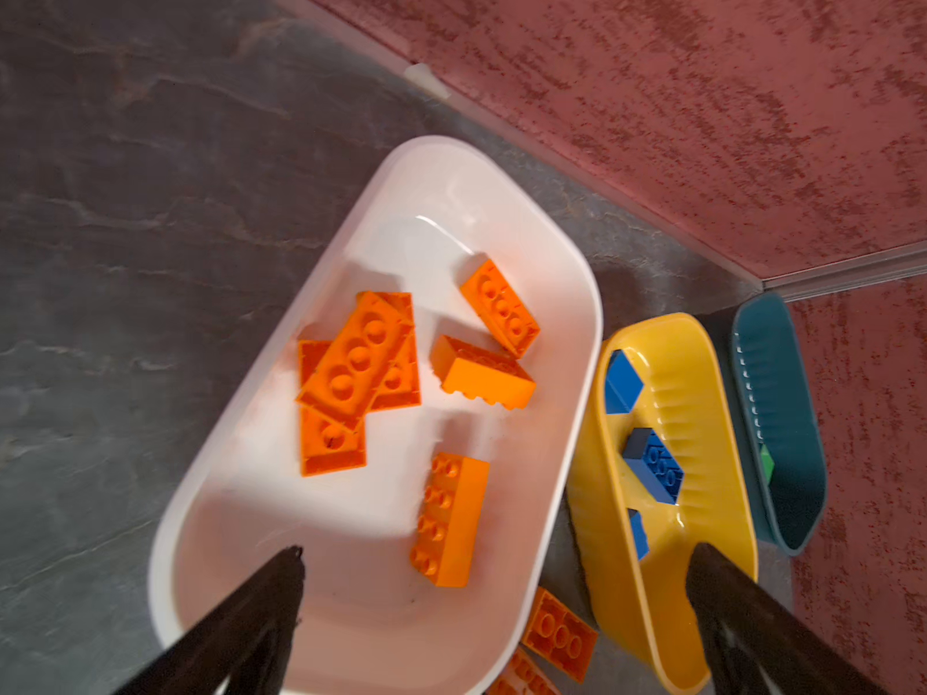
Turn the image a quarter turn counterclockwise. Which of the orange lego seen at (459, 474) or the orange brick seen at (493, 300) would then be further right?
the orange lego

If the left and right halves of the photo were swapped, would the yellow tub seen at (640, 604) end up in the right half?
no

